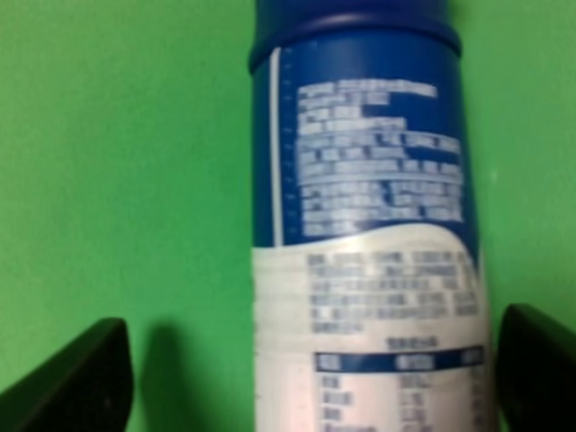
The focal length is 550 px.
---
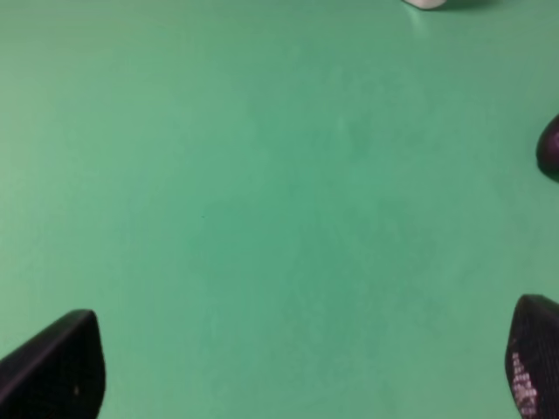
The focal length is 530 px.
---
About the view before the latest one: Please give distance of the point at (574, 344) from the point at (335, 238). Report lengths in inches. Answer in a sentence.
The point at (574, 344) and the point at (335, 238) are 1.7 inches apart.
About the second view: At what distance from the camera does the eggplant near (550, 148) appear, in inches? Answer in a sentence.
The eggplant near (550, 148) is at a depth of 15.2 inches.
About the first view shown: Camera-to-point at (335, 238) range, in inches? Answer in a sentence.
Looking through the camera, the point at (335, 238) is about 3.7 inches away.
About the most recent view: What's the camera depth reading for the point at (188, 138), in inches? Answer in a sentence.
The photo places the point at (188, 138) at a depth of 16.3 inches.
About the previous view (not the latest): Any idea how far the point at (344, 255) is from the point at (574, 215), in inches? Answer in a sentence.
The segment joining the point at (344, 255) and the point at (574, 215) has a length of 2.7 inches.
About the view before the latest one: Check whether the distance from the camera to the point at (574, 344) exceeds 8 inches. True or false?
false
